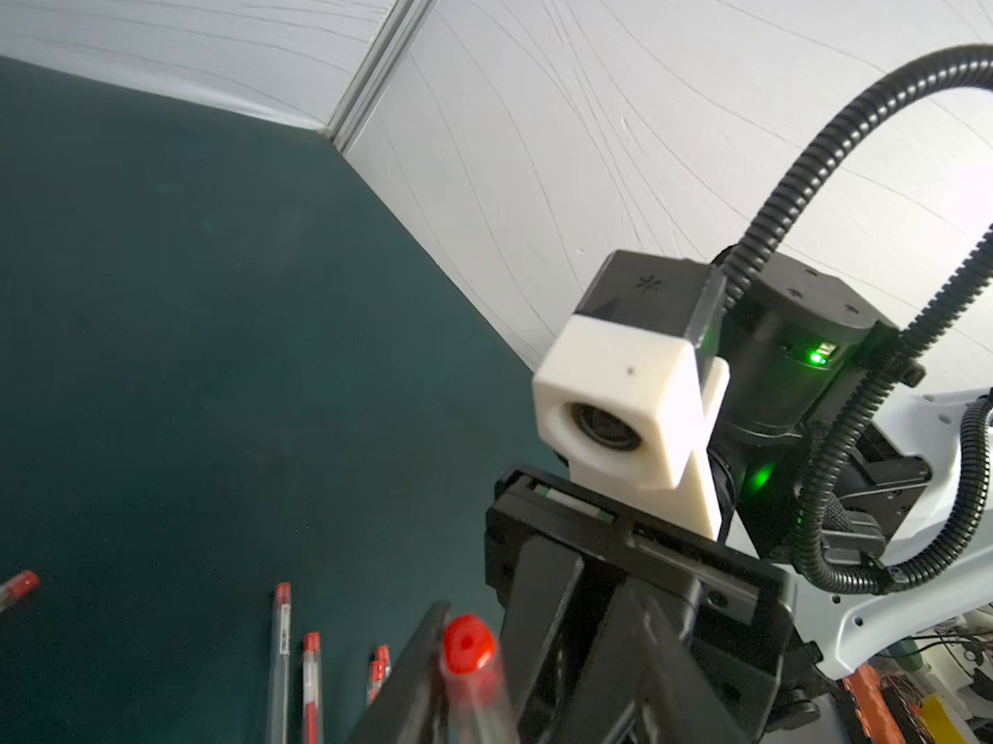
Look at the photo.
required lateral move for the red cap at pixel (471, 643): left
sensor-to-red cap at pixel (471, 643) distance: 7.2 cm
